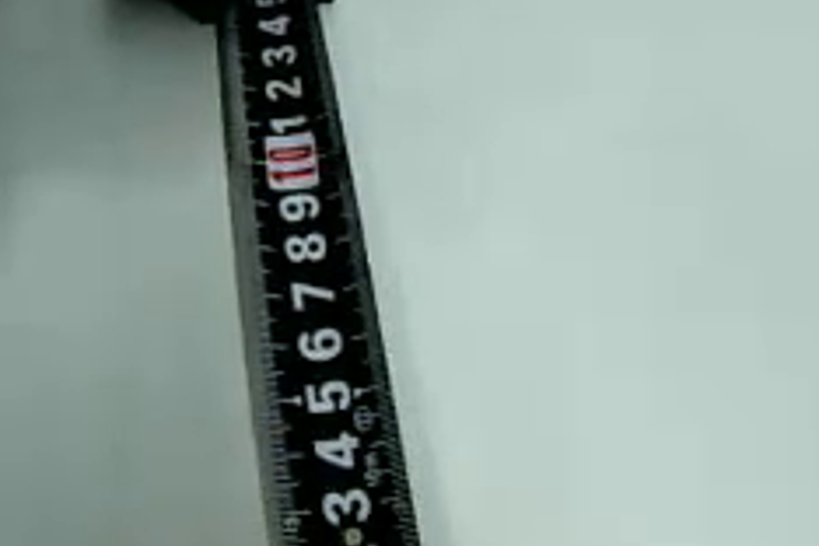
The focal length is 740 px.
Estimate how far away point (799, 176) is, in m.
0.159
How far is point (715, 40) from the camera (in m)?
0.175
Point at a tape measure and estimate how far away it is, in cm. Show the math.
Position in the image: (341, 505)
Edge pixels: (250, 350), (377, 327)
Apparent size = √((377 − 250)² + (350 − 327)²) = 129 px
Real size ≈ 2.2 cm
Distance = focal length × real size / apparent size = 740 × 2.2 / 129 = 12.6 cm
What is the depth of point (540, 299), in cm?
15.0
